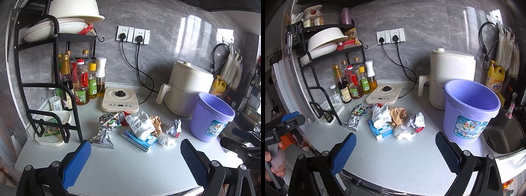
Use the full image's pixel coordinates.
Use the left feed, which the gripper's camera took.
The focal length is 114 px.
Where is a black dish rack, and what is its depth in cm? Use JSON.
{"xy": [56, 67], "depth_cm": 19.8}
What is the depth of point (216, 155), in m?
0.361
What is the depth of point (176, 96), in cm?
53.0
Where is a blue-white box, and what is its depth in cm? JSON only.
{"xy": [139, 140], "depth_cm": 36.7}
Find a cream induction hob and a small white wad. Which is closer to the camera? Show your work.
Cream induction hob: at (119, 99), depth ~ 55.9 cm
Small white wad: at (165, 139), depth ~ 38.3 cm
Depths: 38.3 < 55.9
Closer: small white wad
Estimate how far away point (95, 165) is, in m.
0.285
